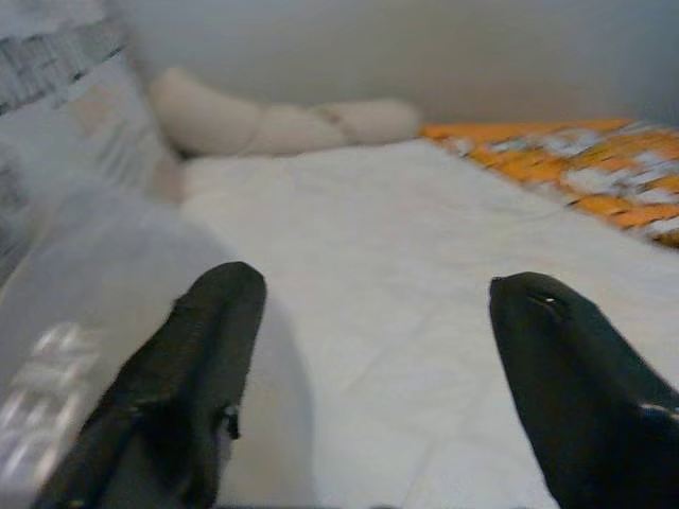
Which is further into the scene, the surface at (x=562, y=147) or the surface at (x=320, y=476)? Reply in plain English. The surface at (x=562, y=147) is more distant.
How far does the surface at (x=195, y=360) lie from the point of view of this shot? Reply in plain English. About 6.5 cm.
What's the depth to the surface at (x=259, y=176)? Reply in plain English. Depth: 91.1 cm.
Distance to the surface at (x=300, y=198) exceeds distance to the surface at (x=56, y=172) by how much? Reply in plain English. Around 44.2 cm deeper.
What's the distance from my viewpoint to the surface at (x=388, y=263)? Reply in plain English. It's about 63.5 cm away.
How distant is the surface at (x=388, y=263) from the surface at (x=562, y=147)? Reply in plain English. Around 80.1 cm, point to point.
